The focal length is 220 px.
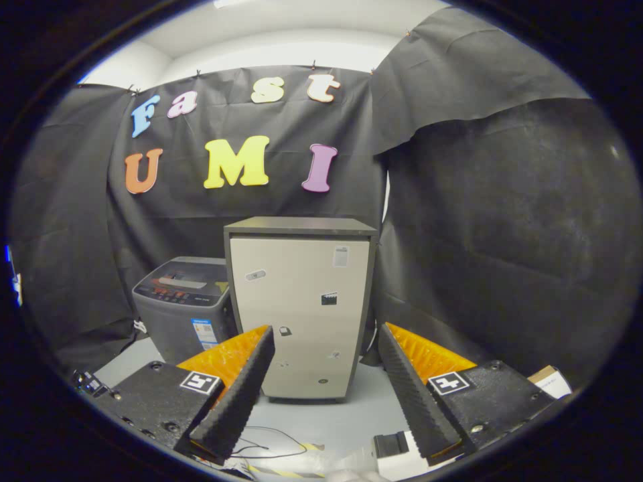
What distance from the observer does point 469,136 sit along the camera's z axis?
0.468 m

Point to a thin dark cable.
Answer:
(268,445)

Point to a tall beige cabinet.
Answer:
(301, 308)

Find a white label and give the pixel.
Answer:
(549, 381)

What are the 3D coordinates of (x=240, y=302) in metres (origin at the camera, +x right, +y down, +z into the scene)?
(-0.211, 0.181, 0.513)

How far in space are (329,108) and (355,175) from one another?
50.3cm

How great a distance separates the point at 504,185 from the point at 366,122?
0.894 metres

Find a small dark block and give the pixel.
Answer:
(390, 443)

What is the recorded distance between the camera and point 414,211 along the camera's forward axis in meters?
0.832

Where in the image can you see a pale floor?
[325,418]

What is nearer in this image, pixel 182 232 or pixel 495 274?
pixel 495 274

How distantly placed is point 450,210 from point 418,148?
0.344 meters

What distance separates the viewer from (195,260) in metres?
0.796

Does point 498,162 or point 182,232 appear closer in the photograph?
point 498,162

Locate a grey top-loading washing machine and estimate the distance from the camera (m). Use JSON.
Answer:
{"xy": [184, 308], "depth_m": 0.465}

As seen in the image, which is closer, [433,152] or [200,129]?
[433,152]

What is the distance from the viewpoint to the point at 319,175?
1.099 m

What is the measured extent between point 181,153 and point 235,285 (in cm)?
102.8

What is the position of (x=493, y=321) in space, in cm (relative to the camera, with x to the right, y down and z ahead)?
(51.3, 27.8, 44.1)

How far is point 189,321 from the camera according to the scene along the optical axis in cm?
46.6

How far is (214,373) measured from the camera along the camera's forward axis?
0.258 ft

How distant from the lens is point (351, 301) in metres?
0.551

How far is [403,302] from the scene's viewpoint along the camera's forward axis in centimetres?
91.5
